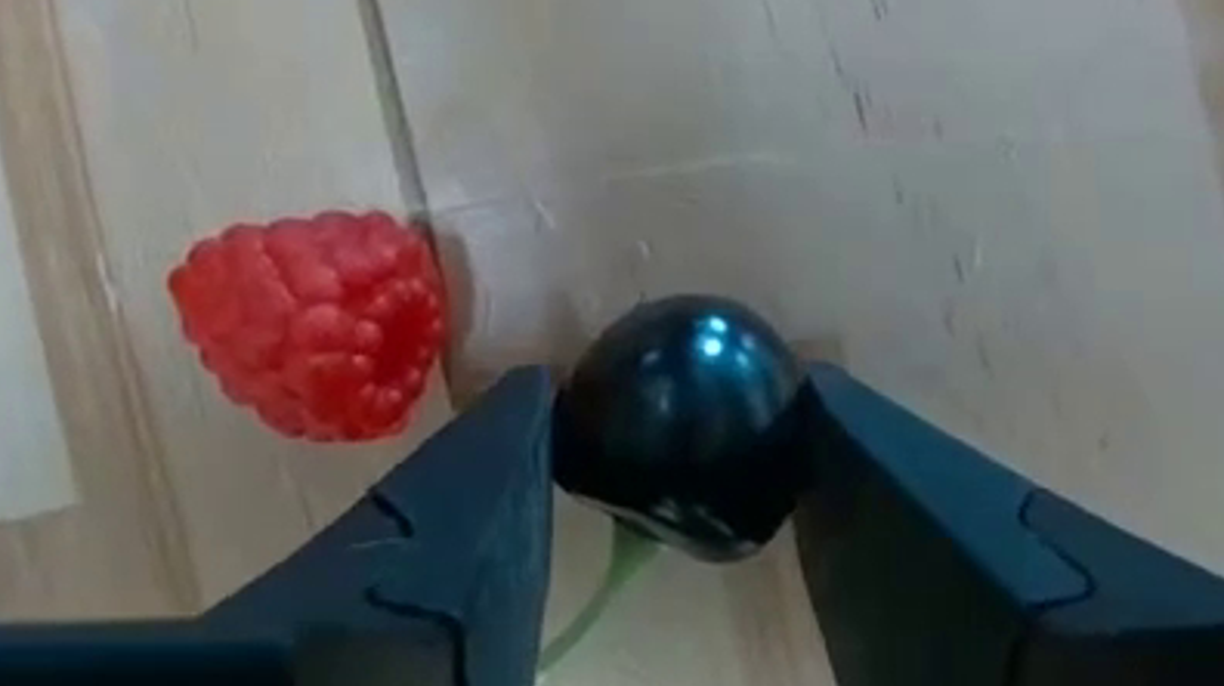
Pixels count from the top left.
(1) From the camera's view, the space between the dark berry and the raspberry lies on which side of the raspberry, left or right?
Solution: right
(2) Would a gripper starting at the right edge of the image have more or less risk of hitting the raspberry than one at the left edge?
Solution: less
